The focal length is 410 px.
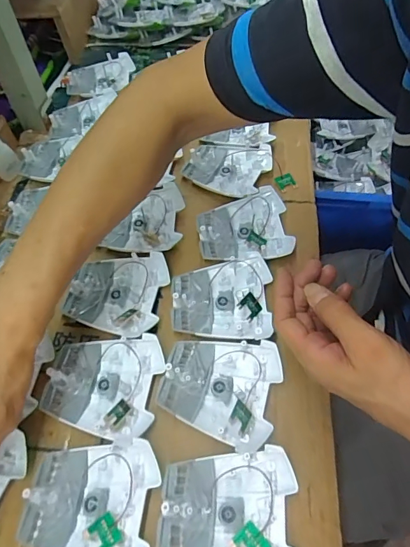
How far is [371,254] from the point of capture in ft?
2.095

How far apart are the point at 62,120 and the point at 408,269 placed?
553mm

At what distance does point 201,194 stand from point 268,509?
35.5 centimetres

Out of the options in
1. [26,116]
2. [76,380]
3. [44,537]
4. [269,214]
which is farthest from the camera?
[26,116]

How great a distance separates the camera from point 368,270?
61.0cm

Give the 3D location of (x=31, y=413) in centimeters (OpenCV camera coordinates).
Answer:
(-16.3, 13.1, 39.4)

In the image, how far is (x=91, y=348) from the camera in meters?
0.423

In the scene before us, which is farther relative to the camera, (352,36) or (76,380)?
(76,380)

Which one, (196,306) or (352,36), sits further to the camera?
(196,306)

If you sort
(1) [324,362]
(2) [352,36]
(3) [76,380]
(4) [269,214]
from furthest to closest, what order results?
1. (4) [269,214]
2. (3) [76,380]
3. (1) [324,362]
4. (2) [352,36]

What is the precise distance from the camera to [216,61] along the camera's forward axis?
0.308 m

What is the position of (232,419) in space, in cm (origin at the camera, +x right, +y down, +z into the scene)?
(2.5, 13.4, 38.8)

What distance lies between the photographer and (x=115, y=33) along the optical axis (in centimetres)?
74.4

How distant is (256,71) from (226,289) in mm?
236

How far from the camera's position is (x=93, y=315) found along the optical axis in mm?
451

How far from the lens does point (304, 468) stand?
373 mm

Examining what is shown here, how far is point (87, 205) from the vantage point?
12.87 inches

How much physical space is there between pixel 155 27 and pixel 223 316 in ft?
1.871

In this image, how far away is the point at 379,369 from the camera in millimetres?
286

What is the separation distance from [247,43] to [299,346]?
0.227 metres

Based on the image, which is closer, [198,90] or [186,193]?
[198,90]

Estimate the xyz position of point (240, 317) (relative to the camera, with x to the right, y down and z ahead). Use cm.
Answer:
(3.7, 4.6, 43.8)

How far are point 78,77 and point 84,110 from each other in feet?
0.248
